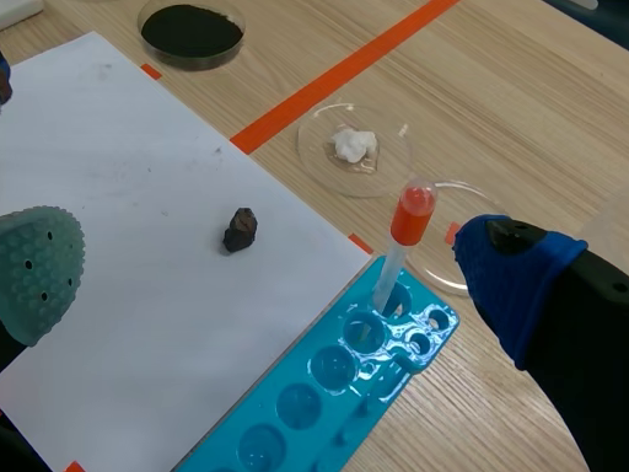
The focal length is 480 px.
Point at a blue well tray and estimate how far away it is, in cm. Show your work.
Location: (284, 441)
Opposite edges: (264, 375), (350, 457)
Span in pixels = sqrt((350 - 264)**2 + (457 - 375)**2) = 119 px
Physical span ~ 6.2 cm
Depth = focal length * physical span / span in pixels = 480 * 6.2 / 119 = 25.0 cm
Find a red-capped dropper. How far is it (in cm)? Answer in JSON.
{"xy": [404, 240], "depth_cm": 21.6}
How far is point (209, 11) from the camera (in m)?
0.429
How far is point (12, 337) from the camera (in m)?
0.090
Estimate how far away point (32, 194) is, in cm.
31.5
